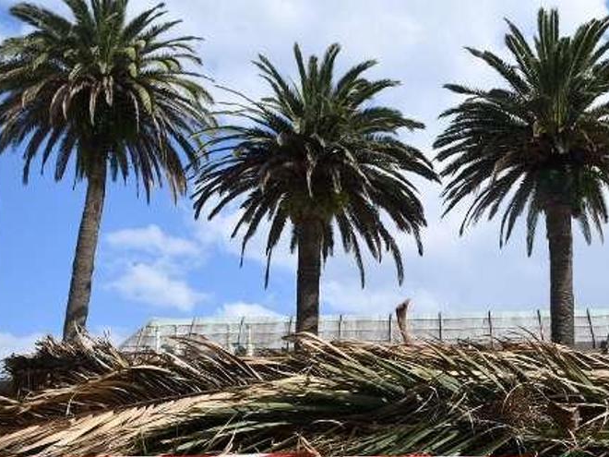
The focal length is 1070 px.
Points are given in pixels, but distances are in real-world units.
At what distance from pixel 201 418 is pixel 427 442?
1239 mm

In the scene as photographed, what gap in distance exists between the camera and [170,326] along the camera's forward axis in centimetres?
5731

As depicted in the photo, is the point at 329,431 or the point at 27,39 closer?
the point at 329,431

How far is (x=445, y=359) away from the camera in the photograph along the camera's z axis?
17.7 ft

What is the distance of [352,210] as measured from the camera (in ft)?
96.5

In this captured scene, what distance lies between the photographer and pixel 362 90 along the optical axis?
93.9 feet

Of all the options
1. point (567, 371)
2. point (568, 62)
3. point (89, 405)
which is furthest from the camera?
point (568, 62)

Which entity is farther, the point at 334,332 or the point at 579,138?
the point at 334,332

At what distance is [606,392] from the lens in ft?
16.6

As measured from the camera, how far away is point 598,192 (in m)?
27.9

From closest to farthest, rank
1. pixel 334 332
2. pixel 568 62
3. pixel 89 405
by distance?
pixel 89 405 → pixel 568 62 → pixel 334 332

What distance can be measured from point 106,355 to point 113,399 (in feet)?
1.53

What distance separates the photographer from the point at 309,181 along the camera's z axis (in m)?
26.4

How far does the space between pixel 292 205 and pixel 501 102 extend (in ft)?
20.0

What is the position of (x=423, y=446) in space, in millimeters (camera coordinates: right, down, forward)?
(565, 1031, 5035)

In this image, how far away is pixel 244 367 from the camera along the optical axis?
5.92 metres

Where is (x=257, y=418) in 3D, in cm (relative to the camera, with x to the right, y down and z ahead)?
(-24, 97, 548)

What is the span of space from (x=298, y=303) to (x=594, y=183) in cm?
831

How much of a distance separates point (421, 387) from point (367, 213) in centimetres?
2376

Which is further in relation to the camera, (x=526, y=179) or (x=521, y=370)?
(x=526, y=179)

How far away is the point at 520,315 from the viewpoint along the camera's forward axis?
53071 mm

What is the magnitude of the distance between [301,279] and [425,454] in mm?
22956

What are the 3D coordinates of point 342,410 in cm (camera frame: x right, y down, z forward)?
(19, 92, 543)
